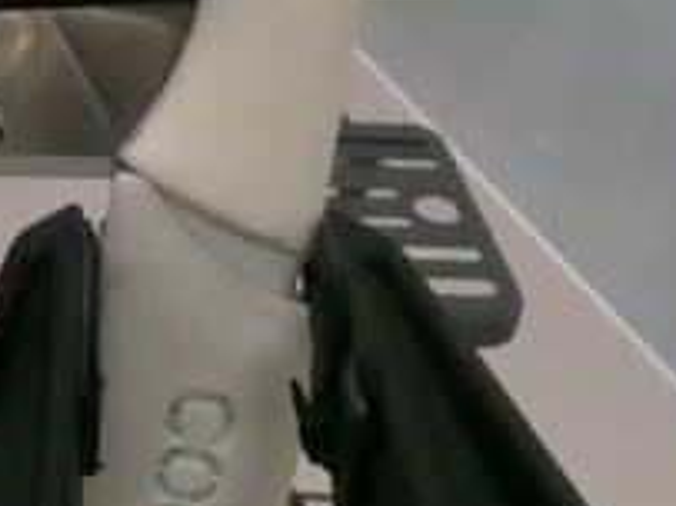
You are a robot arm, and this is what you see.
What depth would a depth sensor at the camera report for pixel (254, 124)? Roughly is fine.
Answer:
113 mm.
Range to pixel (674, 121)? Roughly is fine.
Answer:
747 mm.
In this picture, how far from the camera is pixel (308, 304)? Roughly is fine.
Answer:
121 mm.
